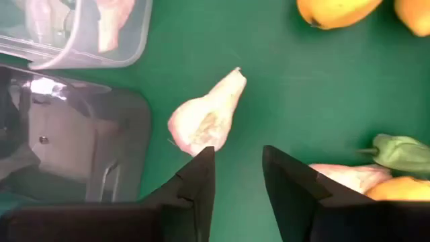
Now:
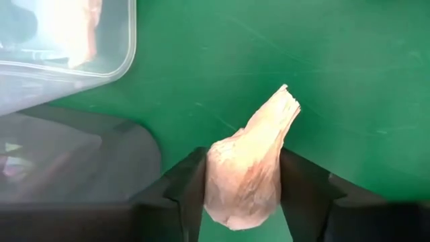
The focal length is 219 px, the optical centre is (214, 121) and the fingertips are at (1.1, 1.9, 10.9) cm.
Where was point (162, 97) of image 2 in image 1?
[158, 80]
